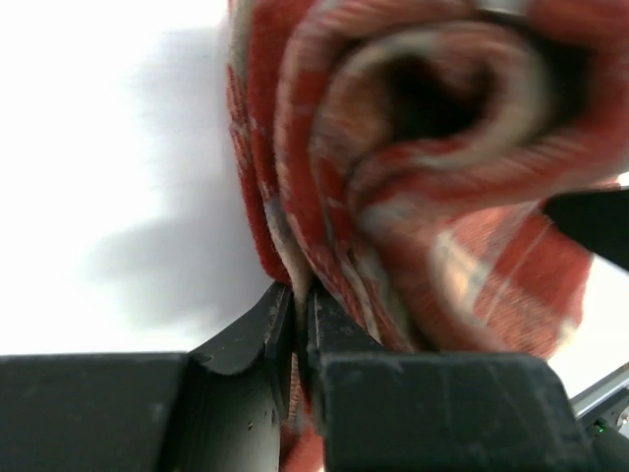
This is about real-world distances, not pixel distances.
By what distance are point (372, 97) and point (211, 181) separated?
0.060 metres

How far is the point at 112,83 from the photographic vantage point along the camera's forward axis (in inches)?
4.28

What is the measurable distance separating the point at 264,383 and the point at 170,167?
0.253 feet

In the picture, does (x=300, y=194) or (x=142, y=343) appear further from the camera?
(x=142, y=343)

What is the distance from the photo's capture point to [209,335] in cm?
15.2

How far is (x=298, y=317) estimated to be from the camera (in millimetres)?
124

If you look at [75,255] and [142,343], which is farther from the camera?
[142,343]

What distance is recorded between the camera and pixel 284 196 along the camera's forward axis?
0.387 ft

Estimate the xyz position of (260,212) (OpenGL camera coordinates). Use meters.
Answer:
(-0.019, 0.010, -0.129)

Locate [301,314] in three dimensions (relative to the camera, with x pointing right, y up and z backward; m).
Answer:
(-0.005, -0.023, -0.124)

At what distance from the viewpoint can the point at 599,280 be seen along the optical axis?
331 mm

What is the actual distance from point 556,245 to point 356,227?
137 mm

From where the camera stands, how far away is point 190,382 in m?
0.042

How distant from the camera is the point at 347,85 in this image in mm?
110

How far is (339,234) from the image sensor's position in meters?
0.129

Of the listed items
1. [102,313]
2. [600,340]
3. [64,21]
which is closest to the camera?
[64,21]

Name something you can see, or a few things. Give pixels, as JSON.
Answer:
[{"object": "plaid cloth", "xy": [423, 147]}]
